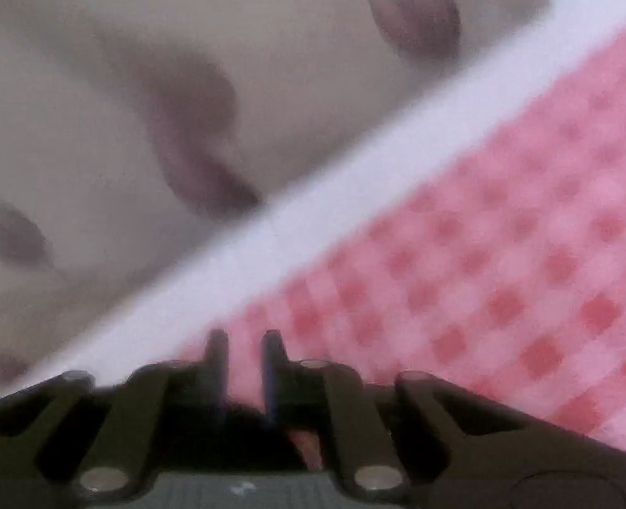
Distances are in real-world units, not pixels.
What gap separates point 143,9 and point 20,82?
11.2 centimetres

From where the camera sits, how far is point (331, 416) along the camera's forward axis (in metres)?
0.07

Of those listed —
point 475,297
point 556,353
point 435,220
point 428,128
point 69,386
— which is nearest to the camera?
point 69,386

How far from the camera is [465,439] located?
66 mm

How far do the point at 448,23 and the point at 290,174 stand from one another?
0.497 ft

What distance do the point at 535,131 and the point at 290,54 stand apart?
0.470ft

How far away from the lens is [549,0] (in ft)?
0.83

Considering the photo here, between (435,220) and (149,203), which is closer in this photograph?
(435,220)

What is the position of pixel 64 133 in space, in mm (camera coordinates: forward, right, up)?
(273, -165, 81)

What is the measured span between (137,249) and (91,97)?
12.3cm

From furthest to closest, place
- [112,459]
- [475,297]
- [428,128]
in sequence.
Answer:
[428,128]
[475,297]
[112,459]

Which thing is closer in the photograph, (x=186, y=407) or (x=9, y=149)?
(x=186, y=407)

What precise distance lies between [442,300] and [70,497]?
0.488 ft

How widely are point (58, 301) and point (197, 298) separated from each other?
163 millimetres

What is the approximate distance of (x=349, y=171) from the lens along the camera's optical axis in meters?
0.27

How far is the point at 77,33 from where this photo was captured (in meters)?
0.24

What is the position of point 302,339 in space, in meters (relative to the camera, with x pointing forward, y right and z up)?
(0.204, -0.004, -0.037)

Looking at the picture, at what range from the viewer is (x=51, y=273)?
1.100ft

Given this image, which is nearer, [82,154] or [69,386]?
[69,386]

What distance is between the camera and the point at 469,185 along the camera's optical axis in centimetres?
20.2

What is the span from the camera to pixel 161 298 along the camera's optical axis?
0.982 feet

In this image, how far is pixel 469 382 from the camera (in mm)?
146

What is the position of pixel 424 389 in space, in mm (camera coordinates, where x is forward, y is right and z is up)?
(86, 22, -26)
